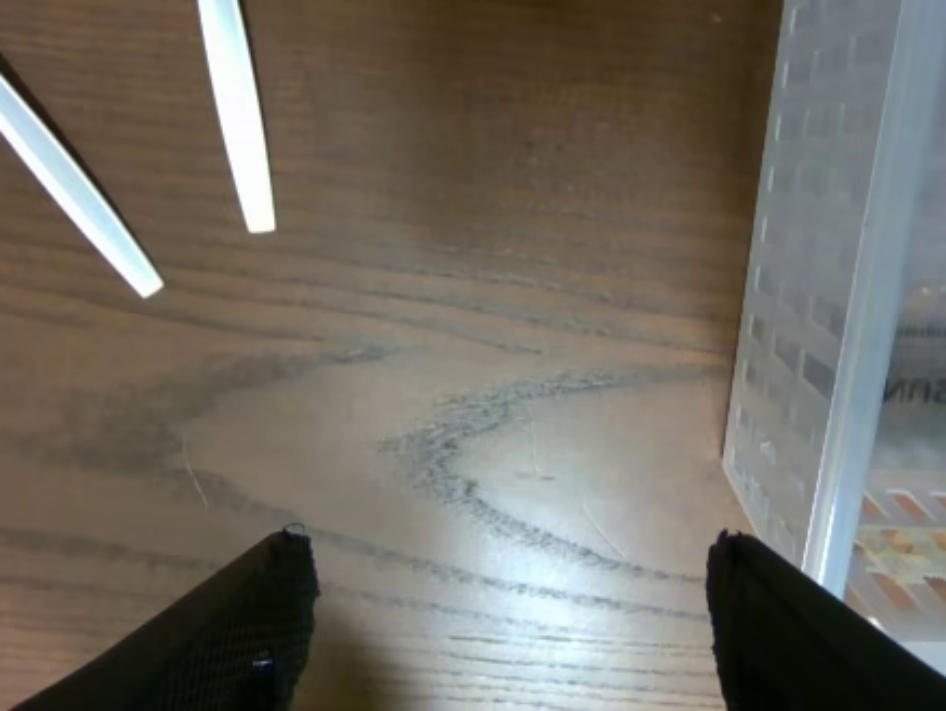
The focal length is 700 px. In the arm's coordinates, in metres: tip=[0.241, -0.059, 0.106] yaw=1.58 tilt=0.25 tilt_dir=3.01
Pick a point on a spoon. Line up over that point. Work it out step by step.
Spoon: at (16, 117)
Going straight down, the gripper lands at: (488, 354)
Gap right in the picture ≈ -0.130 m
Gap up in the picture ≈ 0.067 m
Picture right, in the arm's axes = (cos(yaw), sin(yaw)) = (cos(1.58), sin(1.58)) = (-0.009, 1.000)
Picture up, in the arm's axes = (-sin(yaw), cos(yaw)) = (-1.000, -0.009)
Move = gap right × picture right + gap up × picture up = -0.130 × (-0.009, 1.000) + 0.067 × (-1.000, -0.009) = (-0.066, -0.131) m
New position = tip + move = (0.241, -0.059) + (-0.066, -0.131) = (0.175, -0.190) m
Distance to move = √((-0.066)² + (-0.131)²) = 0.147 m
Already lined up (within 0.02 m)? 0.147 ≥ 0.02, so no
